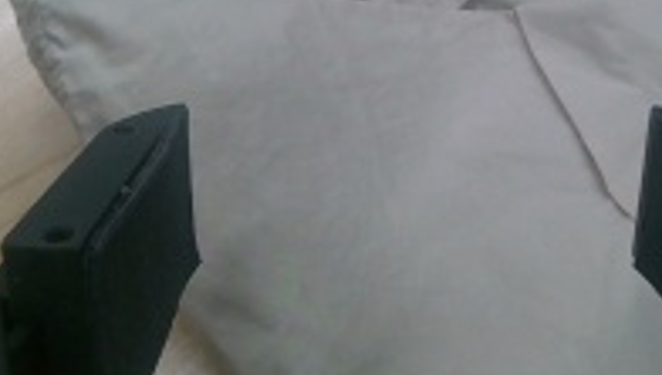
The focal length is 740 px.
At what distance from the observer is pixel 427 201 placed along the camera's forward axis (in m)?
0.151

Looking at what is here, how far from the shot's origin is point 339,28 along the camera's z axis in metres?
0.160

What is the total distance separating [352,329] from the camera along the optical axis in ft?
0.442

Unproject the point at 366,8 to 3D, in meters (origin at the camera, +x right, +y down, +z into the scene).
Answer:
(0.008, -0.042, 0.167)

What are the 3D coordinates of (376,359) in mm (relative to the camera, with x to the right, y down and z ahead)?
(8, 30, 133)

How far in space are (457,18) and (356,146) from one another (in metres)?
0.048

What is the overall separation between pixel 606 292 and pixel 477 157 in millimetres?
37

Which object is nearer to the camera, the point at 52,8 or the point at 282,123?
the point at 52,8

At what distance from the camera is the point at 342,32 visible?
0.160 metres

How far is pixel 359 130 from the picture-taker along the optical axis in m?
0.153

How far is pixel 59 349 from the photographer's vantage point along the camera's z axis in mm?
70

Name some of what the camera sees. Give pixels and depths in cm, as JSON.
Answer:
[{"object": "sleeve", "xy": [312, 126], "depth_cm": 14.9}]

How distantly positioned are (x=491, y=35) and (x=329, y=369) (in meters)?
0.090

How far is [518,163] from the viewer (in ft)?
0.511

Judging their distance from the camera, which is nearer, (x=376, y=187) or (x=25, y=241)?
(x=25, y=241)

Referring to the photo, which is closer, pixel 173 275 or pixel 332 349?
pixel 173 275

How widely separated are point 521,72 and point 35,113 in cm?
11.1

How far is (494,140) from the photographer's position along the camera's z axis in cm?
15.9
